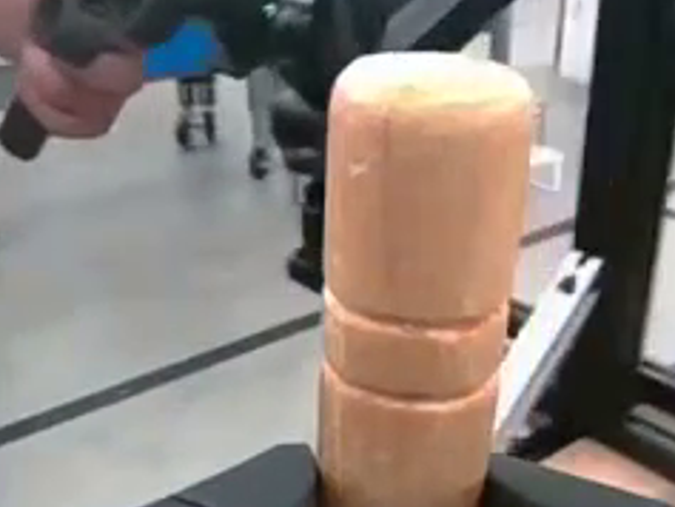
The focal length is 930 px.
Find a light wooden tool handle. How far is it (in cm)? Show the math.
Pixel: (405, 383)
Endpoints: (316, 444), (490, 451)
Apparent size = sqrt((490 - 316)^2 + (451 - 444)^2) = 174 px
Actual size ≈ 1.7 cm
Distance from the camera = focal length * actual size / apparent size = 930 * 1.7 / 174 = 9.1 cm
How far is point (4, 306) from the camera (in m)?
2.617
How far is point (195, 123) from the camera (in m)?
3.708
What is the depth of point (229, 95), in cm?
399.4
